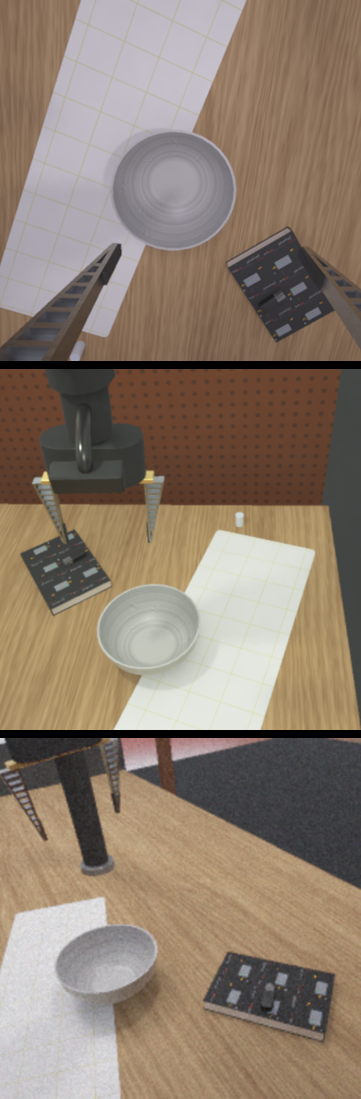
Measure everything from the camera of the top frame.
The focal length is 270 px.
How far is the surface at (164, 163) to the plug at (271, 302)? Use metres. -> It comes to 0.284 m.
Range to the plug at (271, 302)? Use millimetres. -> Close to 435 mm.
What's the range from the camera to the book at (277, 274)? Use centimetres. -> Around 43.7 cm.
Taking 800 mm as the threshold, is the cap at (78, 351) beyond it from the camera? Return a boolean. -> False
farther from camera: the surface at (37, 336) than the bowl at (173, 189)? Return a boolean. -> False
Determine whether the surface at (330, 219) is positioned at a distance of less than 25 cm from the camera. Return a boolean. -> False
